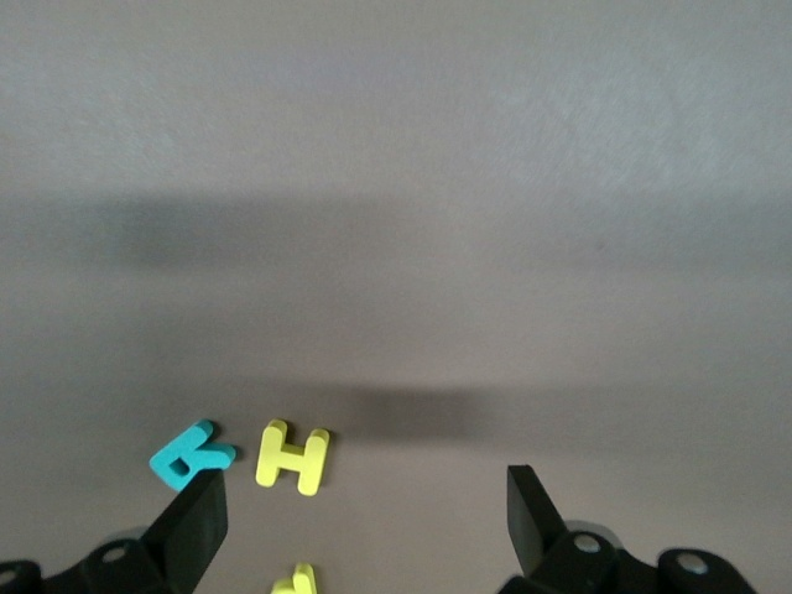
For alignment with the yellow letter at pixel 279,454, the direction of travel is left.
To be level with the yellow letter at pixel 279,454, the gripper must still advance two inches.
